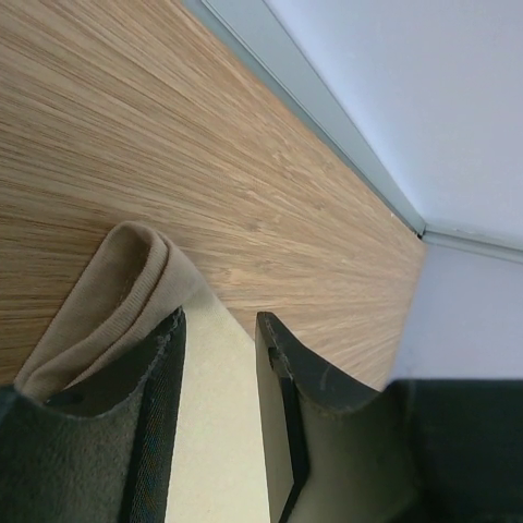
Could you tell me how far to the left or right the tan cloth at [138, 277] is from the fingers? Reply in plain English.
My estimate is 0.023 m to the left.
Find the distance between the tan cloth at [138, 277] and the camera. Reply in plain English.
Somewhere near 0.123 m.
